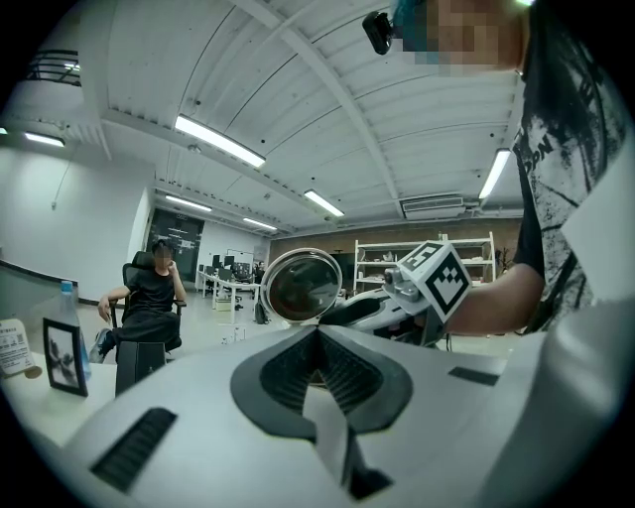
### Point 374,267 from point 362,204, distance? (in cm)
I get 167.1 cm.

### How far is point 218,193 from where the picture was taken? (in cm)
Approximately 332.9 cm.

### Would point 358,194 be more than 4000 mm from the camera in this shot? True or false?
False

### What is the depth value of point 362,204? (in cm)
Close to 354.7 cm.

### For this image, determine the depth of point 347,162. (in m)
It's about 2.205 m away.

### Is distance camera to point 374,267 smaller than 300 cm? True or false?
False

